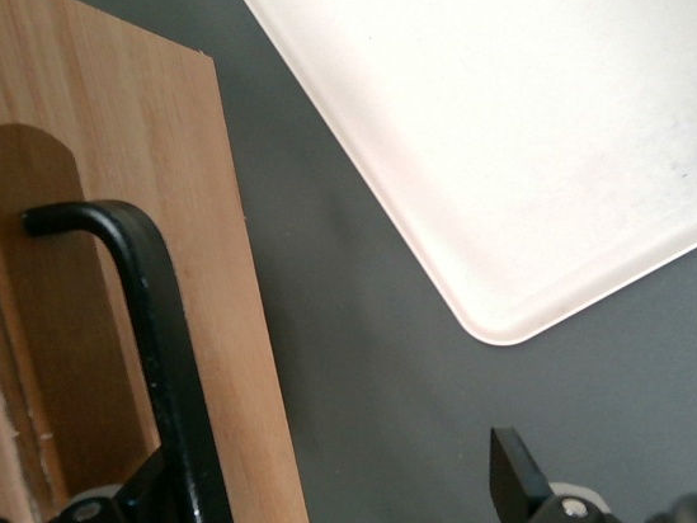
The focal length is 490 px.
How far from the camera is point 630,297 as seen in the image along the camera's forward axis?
1.097ft

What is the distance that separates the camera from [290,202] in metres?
0.405

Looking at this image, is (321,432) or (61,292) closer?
(61,292)

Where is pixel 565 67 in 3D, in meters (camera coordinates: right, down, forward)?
(0.146, -0.130, 0.322)

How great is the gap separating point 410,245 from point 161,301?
0.272m

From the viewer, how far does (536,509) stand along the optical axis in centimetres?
10.0

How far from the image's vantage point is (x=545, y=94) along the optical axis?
1.078 ft

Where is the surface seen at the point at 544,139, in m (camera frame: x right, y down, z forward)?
(0.136, -0.085, 0.333)

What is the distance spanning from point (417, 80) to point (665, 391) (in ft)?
0.943

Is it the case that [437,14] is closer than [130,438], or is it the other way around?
[130,438]

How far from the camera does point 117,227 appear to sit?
4.66 inches

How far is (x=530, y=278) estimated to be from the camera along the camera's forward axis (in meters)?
0.353

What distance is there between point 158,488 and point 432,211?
0.289 metres

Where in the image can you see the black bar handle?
(168, 347)

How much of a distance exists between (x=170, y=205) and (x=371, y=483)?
33.1 cm

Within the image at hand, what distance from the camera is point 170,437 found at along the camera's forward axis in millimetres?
115

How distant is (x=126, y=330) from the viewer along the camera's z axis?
0.156 meters

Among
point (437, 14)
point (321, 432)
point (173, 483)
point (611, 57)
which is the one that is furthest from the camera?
point (321, 432)
